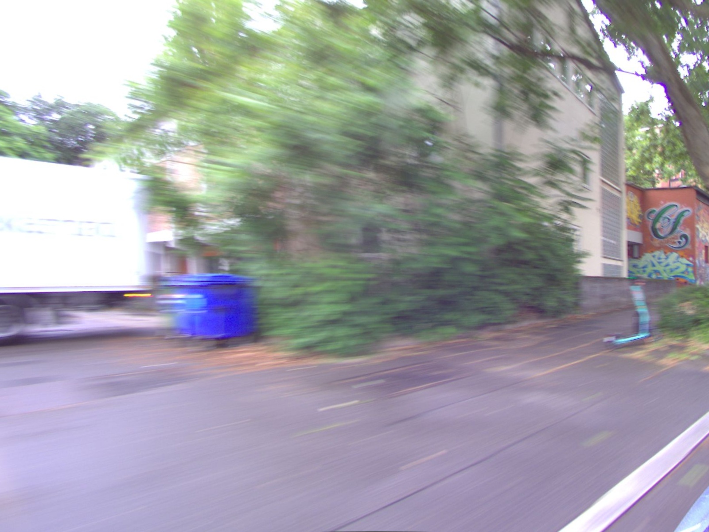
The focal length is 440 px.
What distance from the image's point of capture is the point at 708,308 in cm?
780

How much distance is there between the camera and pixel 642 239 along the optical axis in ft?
72.8

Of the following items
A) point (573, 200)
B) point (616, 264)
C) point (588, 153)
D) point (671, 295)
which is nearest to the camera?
point (671, 295)

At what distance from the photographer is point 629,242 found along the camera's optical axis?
19.8m

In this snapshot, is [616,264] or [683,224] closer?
[616,264]

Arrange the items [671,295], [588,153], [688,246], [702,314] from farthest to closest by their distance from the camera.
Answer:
[688,246] > [588,153] > [671,295] > [702,314]

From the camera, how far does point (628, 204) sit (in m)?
19.9

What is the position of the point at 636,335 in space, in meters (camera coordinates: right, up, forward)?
(5.25, -1.18, 7.30)

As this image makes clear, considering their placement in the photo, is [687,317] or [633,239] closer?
[687,317]

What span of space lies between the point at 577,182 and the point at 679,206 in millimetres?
11341

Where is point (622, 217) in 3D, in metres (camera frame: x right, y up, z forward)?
(13.36, 2.21, 19.51)

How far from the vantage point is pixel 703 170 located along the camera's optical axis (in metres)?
9.34

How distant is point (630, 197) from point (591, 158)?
6790mm

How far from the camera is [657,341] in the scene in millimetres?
7513

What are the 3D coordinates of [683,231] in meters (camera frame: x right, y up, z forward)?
(17.76, 1.69, 21.08)

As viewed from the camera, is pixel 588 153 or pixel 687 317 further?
pixel 588 153

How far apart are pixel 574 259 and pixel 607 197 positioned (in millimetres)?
5511

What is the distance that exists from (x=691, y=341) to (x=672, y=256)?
18313 mm

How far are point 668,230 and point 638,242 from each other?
1.51 meters

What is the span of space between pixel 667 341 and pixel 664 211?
1865cm

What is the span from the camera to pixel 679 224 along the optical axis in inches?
835

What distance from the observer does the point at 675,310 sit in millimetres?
8023

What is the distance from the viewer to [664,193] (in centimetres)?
2179
